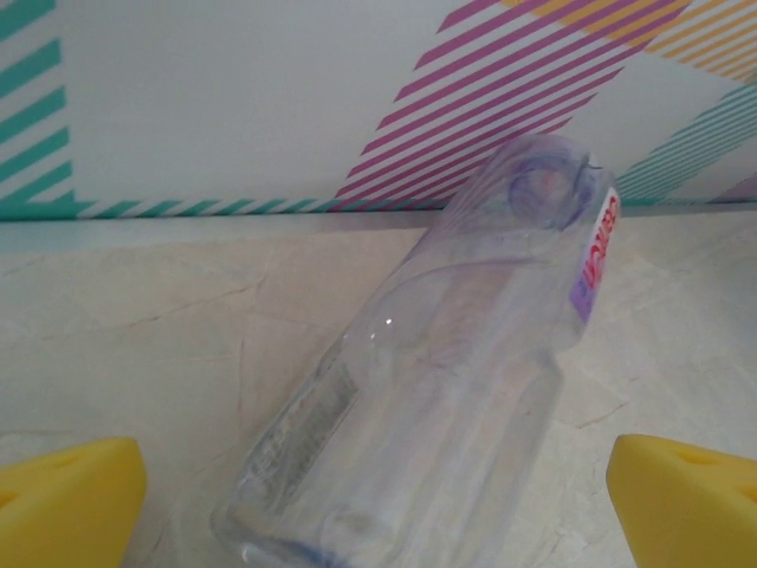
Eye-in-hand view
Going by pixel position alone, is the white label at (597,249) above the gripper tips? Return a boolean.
True

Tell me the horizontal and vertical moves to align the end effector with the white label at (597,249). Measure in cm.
Right by 6.5 centimetres; up by 2.3 centimetres

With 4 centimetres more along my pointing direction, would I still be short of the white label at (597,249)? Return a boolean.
True

